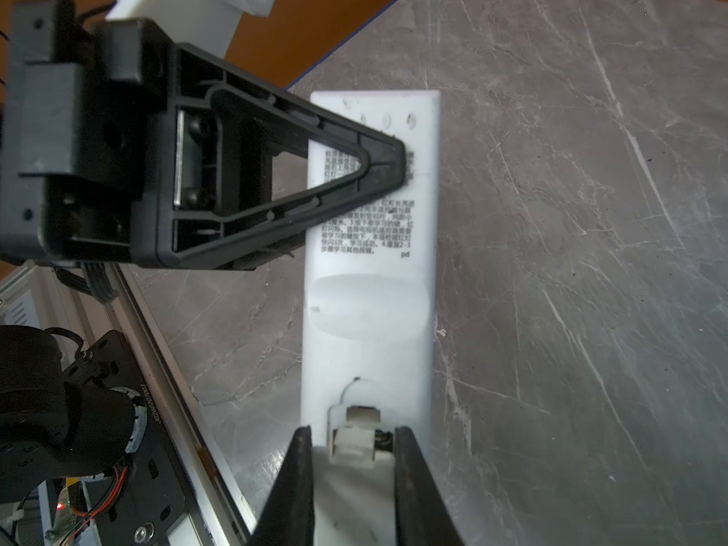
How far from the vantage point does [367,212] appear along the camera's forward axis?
0.112 meters

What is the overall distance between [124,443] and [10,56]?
0.289 m

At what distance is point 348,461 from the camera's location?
9.1 centimetres

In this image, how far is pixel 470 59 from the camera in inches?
16.37

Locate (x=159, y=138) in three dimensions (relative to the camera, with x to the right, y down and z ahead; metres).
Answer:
(-0.062, -0.039, 0.096)

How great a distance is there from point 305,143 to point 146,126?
0.169 ft

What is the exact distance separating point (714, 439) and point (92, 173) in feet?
1.128

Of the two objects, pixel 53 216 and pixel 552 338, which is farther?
pixel 552 338

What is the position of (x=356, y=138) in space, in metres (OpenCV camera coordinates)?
(-0.003, -0.043, 0.106)

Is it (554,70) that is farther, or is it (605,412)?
(554,70)

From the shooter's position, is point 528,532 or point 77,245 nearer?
point 77,245

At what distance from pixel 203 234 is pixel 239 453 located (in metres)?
0.231

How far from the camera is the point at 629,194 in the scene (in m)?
0.290

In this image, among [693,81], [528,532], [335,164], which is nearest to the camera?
[335,164]

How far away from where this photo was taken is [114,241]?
9.6 cm

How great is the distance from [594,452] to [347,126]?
0.252m

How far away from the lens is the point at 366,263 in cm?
11.2

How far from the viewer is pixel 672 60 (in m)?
0.343

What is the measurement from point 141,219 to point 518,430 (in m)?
0.255

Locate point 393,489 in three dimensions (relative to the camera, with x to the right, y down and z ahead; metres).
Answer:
(0.006, 0.044, 0.071)

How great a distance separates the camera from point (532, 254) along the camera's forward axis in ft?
0.937

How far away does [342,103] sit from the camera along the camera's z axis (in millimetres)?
113

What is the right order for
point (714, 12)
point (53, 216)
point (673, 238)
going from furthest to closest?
1. point (714, 12)
2. point (673, 238)
3. point (53, 216)
